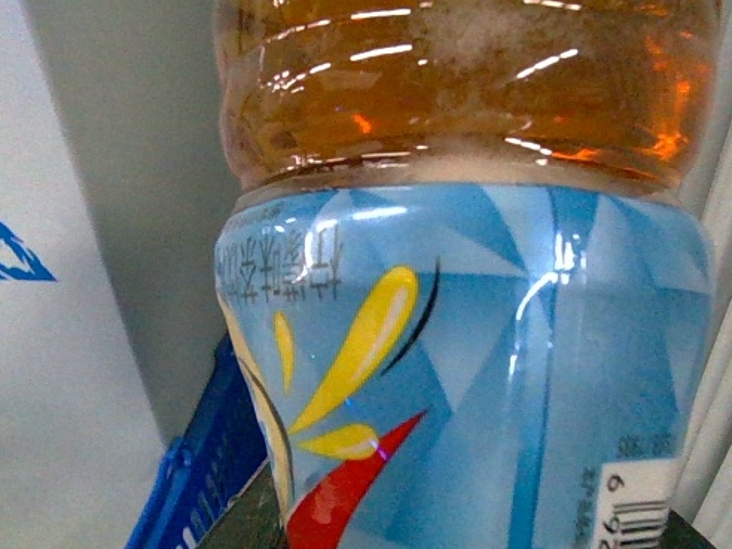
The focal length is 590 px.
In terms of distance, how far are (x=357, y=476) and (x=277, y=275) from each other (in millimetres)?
23

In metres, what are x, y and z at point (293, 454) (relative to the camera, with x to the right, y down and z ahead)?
(-0.008, 0.021, 0.067)

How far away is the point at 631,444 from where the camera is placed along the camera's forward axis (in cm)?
6.1

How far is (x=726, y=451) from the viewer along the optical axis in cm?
42.8

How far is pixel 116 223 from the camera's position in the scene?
0.381 metres

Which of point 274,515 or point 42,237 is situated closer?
point 274,515

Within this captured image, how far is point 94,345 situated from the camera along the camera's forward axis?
1.341ft

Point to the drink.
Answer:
(470, 427)

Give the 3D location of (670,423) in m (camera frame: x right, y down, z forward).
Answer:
(0.033, 0.016, 0.063)

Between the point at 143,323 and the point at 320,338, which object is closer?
the point at 320,338

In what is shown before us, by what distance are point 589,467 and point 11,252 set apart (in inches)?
15.57

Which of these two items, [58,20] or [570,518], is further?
[58,20]

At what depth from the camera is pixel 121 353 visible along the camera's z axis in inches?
16.20

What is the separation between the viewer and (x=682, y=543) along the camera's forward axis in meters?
0.068

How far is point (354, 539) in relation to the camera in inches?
2.46

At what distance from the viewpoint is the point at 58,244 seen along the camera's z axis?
36.6 cm

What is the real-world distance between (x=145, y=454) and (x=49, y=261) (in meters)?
0.176
